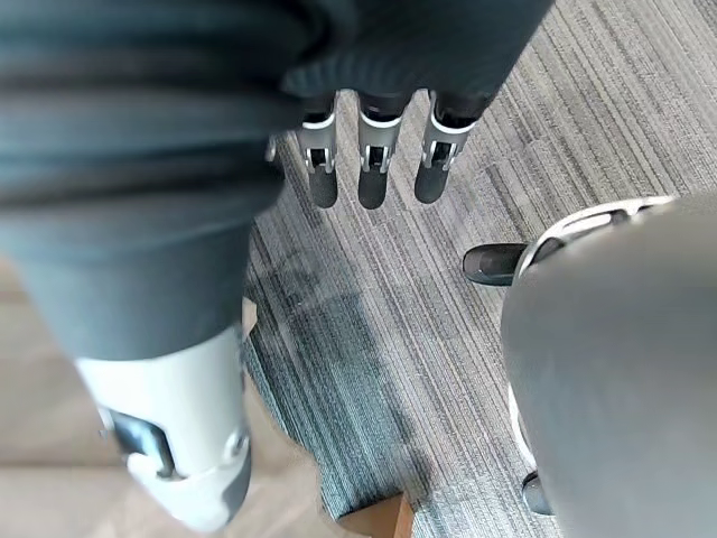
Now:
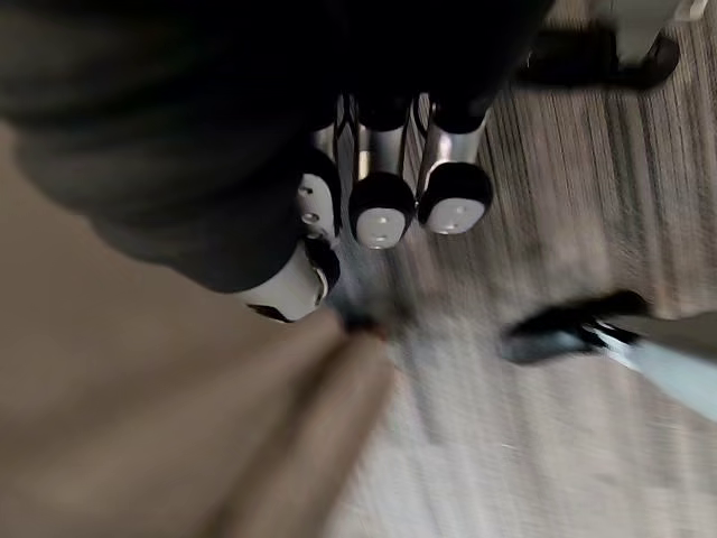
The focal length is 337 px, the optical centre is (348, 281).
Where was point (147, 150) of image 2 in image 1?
on the gripper
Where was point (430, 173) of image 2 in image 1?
on the gripper
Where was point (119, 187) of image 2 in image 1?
on the gripper
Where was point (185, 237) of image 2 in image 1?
on the gripper
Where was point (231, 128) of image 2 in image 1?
on the gripper
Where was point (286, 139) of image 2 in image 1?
on the gripper
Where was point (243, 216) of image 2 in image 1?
on the gripper
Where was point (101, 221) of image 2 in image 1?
on the gripper
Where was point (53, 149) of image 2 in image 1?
on the gripper
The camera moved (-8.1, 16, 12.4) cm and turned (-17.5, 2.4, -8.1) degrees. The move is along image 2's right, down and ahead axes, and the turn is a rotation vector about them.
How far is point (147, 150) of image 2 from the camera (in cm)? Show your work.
Same point in image 1: it moves with the camera, so can't triangulate
Depth ≈ 6.0 cm
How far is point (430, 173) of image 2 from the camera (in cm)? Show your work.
Same point in image 1: it moves with the camera, so can't triangulate
Depth ≈ 9.6 cm
